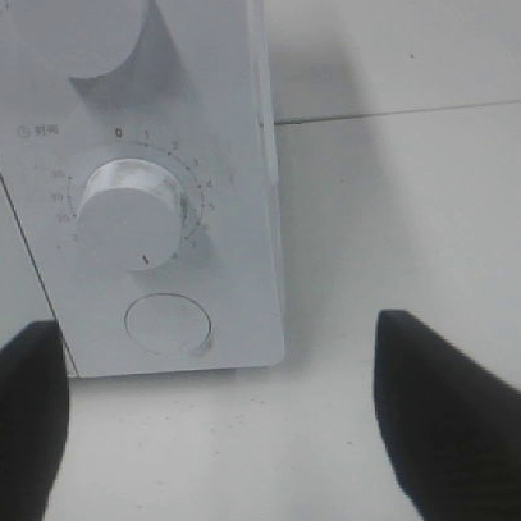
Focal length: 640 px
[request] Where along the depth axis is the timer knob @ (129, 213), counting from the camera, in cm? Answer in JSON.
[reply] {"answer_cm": 21.0}
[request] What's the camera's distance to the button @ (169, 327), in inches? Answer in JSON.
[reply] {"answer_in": 10.1}
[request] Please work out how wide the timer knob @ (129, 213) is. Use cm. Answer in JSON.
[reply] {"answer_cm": 3.4}
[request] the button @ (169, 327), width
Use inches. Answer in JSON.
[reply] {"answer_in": 1.3}
